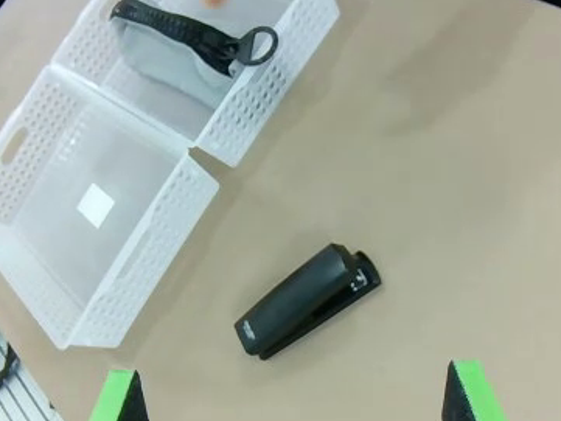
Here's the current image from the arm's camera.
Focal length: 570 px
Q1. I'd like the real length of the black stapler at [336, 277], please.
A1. roughly 121 mm

